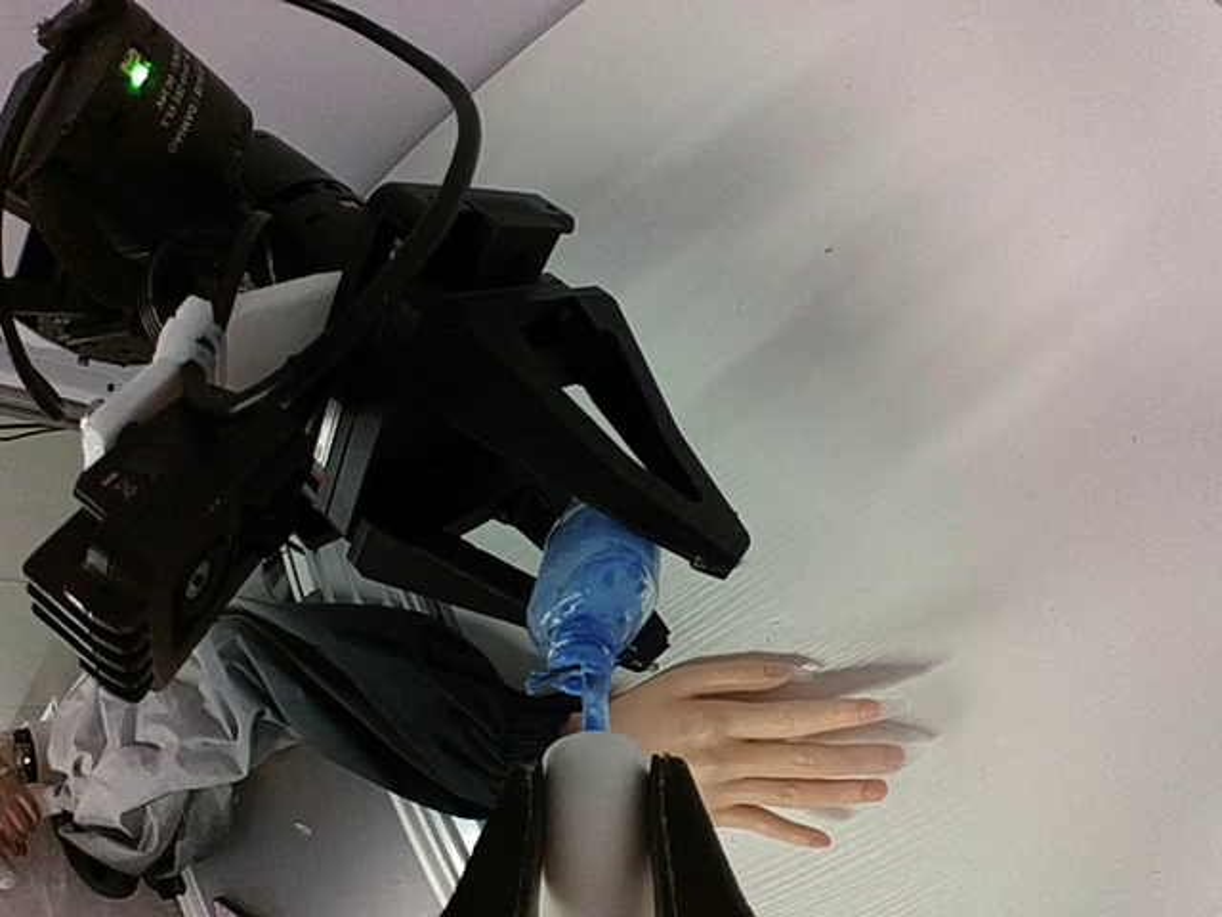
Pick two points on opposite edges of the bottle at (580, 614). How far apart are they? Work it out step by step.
True size ≈ 2.3 cm
Opposite edges: (532, 596), (635, 636)
Size in pixels = sqrt((635 - 532)^2 + (636 - 596)^2) = 110 px
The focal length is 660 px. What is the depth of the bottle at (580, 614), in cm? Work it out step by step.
Depth = focal length * true size / size in pixels = 660 * 2.3 / 110 = 13.8 cm
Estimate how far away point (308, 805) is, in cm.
46.4
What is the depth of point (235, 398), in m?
0.099
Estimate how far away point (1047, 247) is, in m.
0.290
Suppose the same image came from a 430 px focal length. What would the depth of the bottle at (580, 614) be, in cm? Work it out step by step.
Depth = focal length * true size / size in pixels = 430 * 2.3 / 110 = 9.0 cm
